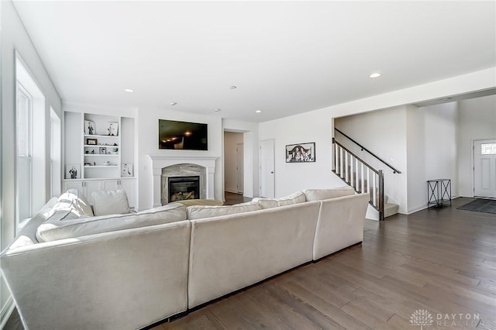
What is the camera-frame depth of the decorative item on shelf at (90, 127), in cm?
549.6
